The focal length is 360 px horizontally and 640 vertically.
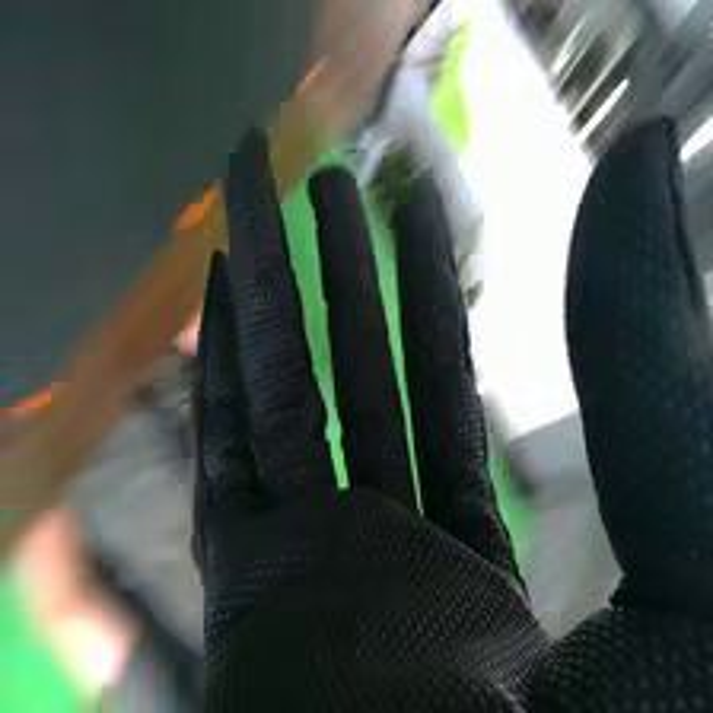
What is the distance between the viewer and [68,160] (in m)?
0.19

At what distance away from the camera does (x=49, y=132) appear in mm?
178

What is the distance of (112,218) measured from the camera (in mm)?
236

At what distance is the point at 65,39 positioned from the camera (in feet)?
0.53

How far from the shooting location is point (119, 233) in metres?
0.25
